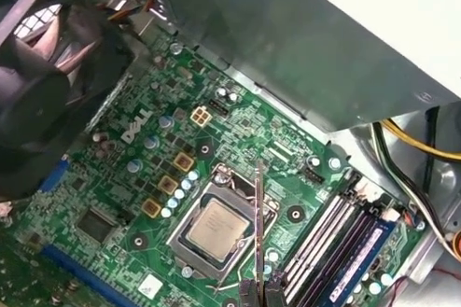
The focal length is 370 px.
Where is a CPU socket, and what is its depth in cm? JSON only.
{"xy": [211, 239], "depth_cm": 24.0}
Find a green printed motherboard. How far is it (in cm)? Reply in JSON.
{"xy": [142, 219], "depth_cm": 24.5}
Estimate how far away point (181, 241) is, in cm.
24.2
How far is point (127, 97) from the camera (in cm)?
24.8
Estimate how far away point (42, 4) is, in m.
0.108
